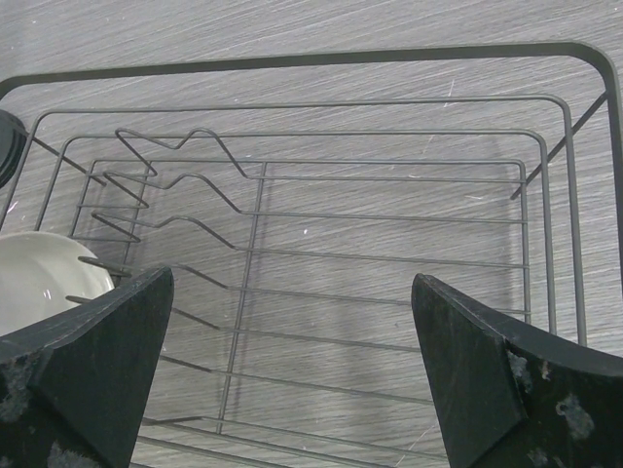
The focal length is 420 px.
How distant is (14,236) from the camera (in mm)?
262

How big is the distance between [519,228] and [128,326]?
28.1cm

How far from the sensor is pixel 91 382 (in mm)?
91

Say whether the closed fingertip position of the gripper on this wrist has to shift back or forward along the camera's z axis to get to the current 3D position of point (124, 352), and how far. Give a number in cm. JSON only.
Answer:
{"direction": "back", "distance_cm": 4.0}

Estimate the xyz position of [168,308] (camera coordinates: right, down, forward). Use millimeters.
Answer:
(-51, 27, 148)

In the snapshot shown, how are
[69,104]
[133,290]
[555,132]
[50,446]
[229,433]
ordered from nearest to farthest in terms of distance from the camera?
[50,446], [133,290], [229,433], [555,132], [69,104]

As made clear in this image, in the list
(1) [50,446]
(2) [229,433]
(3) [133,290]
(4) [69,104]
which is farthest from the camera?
(4) [69,104]

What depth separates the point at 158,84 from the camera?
0.426 m

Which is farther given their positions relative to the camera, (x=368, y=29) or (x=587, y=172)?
(x=368, y=29)

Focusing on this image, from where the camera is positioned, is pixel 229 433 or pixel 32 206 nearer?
pixel 229 433

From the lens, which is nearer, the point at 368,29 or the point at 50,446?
the point at 50,446

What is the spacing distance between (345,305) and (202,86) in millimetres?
259

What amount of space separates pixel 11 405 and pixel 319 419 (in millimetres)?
253

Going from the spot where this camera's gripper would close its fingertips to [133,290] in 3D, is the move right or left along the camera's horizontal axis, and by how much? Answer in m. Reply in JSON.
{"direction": "left", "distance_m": 0.043}

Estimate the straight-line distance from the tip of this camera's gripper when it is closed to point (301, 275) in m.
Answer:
0.180

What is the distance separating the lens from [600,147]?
1.032 ft

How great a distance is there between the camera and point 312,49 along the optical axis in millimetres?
398

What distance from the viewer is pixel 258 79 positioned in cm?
40.1

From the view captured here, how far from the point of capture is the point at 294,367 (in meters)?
0.307

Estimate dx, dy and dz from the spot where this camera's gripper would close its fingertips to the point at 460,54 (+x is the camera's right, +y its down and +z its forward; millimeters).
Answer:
(92, -118, 89)

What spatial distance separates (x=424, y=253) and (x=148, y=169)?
0.244m

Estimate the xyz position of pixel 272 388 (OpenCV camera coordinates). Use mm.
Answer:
(-29, 113, 305)

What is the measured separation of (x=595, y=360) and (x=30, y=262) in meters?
0.331

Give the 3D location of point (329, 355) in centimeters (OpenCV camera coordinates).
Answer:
(1.3, 8.8, 30.5)

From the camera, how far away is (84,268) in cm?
30.5

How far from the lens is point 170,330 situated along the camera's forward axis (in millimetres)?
335

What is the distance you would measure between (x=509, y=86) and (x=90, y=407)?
1.200ft
